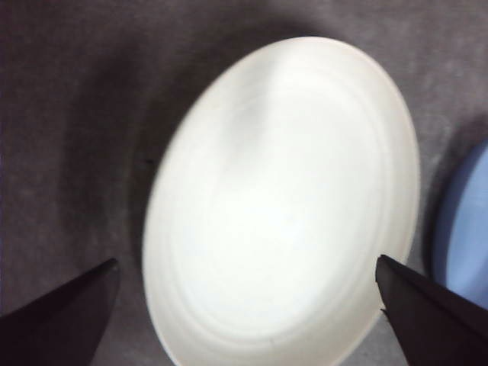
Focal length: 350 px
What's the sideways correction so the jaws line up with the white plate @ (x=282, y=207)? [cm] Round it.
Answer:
Roughly 2cm right for the white plate @ (x=282, y=207).
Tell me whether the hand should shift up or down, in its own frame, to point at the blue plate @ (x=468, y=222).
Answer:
Move down.
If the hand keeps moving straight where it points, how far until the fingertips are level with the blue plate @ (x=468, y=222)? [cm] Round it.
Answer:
21cm more.
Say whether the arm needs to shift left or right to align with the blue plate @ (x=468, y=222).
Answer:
Right.
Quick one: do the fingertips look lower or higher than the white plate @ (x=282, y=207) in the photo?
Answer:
The fingertips are lower in the photo.
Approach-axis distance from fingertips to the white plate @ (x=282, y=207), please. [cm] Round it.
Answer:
Still 9cm.
